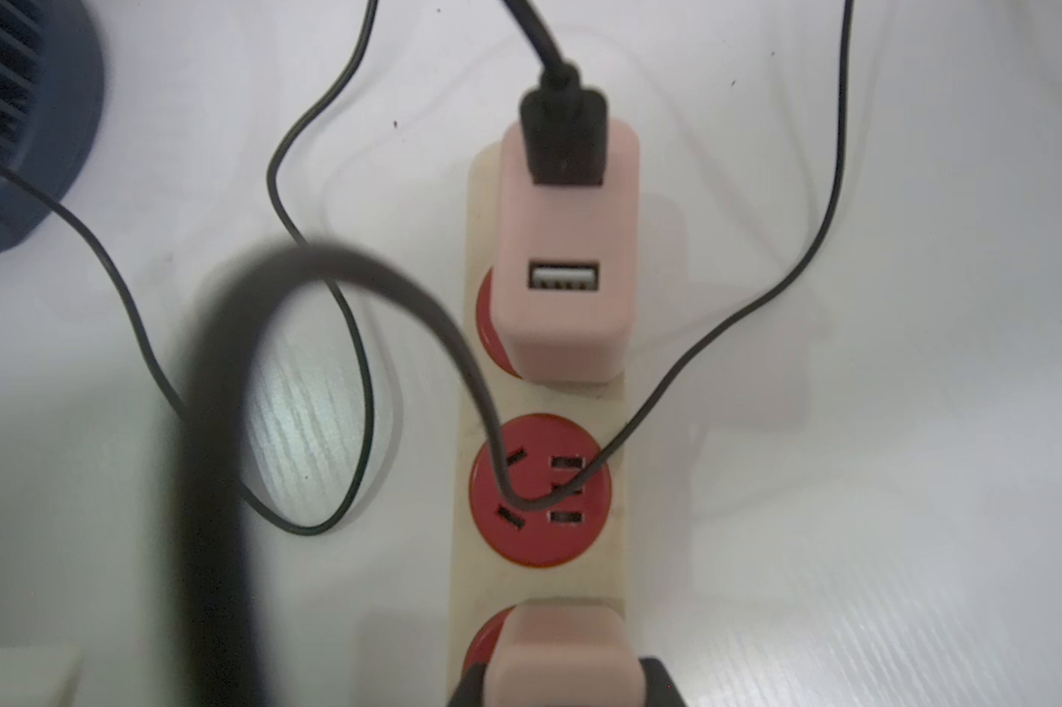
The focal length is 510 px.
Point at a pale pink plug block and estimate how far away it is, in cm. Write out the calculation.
Pixel: (563, 329)
Opposite edges: (496, 246), (636, 253)
Size in pixels = sqrt((636 - 496)**2 + (253 - 246)**2) = 140 px
Actual size ~ 2.4 cm
Depth = focal length * actual size / size in pixels = 510 * 2.4 / 140 = 8.7 cm
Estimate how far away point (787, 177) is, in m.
0.167
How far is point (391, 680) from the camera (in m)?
0.151
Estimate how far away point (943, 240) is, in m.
0.160
